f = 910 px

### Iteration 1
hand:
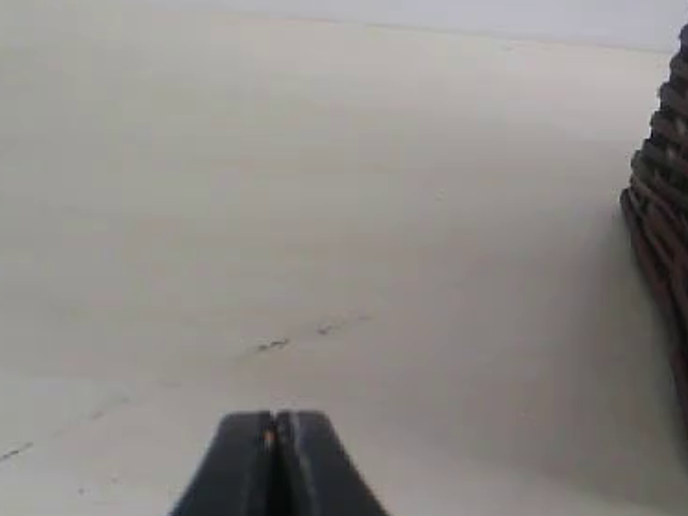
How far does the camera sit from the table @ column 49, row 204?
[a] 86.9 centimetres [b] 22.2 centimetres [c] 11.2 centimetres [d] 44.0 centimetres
d

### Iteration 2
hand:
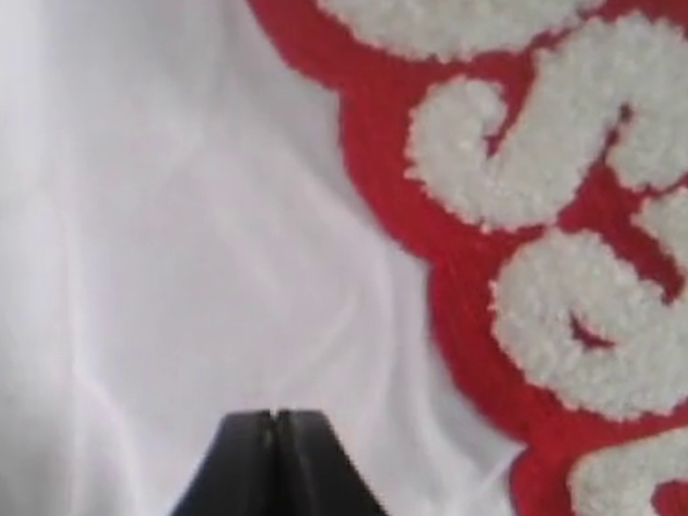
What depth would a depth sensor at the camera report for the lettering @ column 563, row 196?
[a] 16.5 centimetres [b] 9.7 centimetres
a

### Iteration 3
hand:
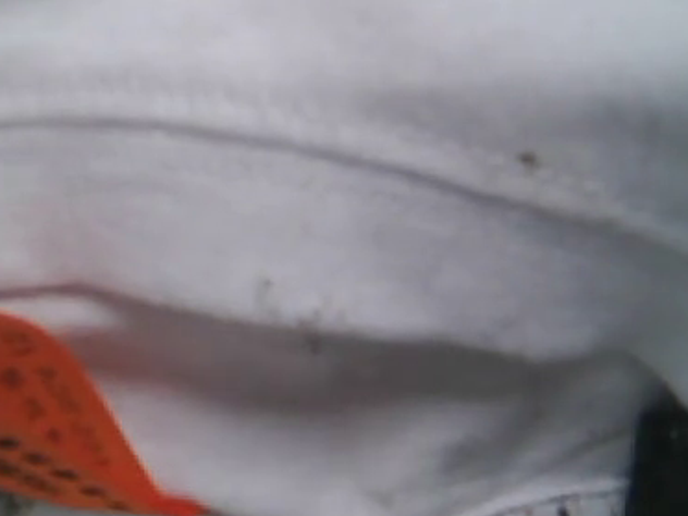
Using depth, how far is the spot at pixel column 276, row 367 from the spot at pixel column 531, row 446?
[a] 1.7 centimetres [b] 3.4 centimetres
b

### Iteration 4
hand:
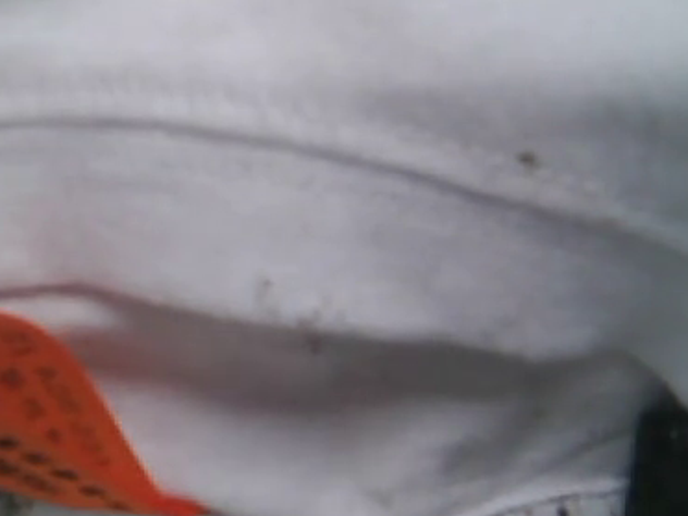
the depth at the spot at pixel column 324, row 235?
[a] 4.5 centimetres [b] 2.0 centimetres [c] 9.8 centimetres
c
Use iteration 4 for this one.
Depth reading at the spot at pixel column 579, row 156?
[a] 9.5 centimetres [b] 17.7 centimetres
a
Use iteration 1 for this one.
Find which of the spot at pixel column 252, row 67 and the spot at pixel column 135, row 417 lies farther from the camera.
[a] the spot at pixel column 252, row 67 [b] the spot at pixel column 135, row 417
a
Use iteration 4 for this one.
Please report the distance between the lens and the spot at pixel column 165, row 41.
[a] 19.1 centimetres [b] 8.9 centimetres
b
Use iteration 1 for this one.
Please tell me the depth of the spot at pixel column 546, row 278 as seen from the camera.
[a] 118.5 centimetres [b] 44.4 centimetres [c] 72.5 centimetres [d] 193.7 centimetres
b
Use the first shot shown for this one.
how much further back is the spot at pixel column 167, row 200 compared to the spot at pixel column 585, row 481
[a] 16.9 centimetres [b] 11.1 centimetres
b
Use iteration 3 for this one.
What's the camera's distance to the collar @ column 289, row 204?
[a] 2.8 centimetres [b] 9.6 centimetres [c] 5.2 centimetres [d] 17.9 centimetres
b
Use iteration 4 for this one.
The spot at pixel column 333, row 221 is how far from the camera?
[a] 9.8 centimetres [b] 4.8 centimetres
a
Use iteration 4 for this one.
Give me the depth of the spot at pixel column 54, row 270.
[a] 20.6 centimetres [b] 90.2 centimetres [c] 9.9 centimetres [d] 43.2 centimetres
c
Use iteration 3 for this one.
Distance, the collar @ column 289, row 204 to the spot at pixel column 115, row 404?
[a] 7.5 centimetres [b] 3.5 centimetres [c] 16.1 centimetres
b
